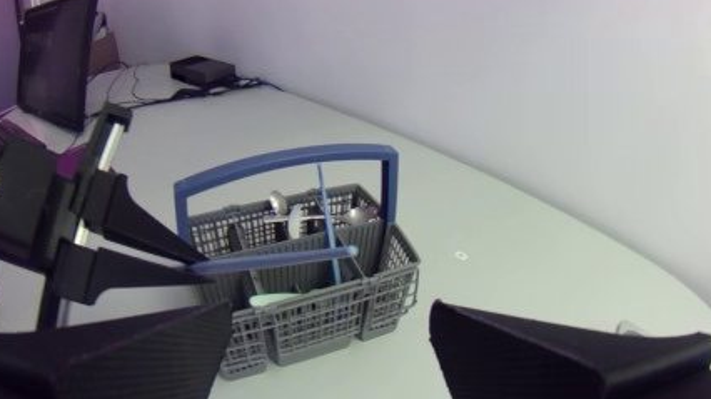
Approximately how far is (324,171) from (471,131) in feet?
1.040

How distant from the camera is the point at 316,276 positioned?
1.377 ft

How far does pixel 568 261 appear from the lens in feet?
1.833

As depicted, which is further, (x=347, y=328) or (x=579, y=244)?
(x=579, y=244)

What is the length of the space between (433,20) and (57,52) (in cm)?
100.3

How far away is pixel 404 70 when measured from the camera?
79.8 centimetres

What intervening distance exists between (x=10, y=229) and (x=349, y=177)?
0.600 m

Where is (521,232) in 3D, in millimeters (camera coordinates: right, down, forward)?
(286, 55, 609)

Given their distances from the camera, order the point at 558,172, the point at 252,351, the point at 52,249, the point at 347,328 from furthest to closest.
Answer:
the point at 558,172 → the point at 347,328 → the point at 252,351 → the point at 52,249

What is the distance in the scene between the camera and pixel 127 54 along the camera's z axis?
1743mm

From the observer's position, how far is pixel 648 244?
1.900ft

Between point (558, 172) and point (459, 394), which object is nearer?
point (459, 394)

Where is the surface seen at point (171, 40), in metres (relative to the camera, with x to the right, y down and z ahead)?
(-0.772, -0.683, 1.377)

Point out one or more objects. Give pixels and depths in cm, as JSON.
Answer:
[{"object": "cutlery basket", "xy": [309, 308], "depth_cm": 32.7}]

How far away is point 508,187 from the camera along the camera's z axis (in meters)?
0.722

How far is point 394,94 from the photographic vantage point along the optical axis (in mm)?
842

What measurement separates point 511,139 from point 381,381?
0.537 metres

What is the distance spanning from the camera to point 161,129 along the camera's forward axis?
82.2 cm
